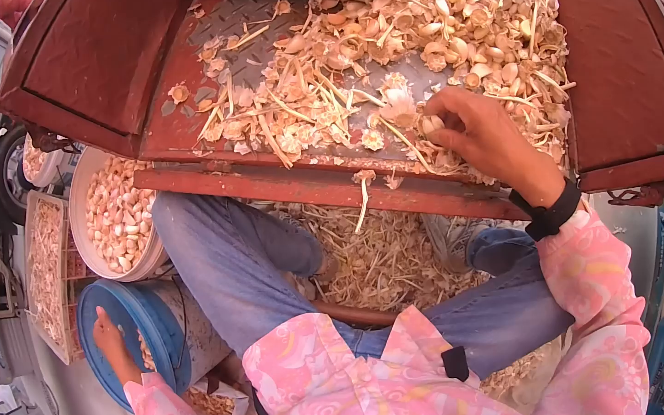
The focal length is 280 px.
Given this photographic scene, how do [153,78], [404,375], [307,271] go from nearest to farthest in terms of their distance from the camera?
1. [404,375]
2. [153,78]
3. [307,271]

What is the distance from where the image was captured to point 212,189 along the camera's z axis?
31.8 centimetres

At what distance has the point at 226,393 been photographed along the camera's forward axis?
569mm

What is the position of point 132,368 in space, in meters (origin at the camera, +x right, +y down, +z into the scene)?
(-0.296, 0.243, 0.289)

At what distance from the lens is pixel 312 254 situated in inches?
23.18

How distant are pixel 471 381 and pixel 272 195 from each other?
1.213ft

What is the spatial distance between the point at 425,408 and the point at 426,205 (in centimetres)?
22.4

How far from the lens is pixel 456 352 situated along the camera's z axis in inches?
12.32

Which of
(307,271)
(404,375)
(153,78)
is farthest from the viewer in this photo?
(307,271)

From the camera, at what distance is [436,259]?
0.655 m

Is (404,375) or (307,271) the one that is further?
(307,271)

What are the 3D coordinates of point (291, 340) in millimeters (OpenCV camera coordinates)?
(-56, 181, 349)

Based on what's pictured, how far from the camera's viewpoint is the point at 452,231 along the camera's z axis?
672 mm

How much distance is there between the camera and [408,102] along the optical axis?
283 mm

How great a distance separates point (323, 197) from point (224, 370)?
643 mm

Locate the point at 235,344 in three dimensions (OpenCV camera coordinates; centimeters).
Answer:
(-14.6, 20.8, 37.3)

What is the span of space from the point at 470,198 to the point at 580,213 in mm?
146

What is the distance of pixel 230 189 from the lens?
0.318 m

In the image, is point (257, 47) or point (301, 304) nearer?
point (257, 47)

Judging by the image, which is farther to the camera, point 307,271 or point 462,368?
point 307,271

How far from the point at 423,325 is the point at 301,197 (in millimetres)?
243

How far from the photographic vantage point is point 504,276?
13.04 inches

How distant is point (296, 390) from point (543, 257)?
32.8cm
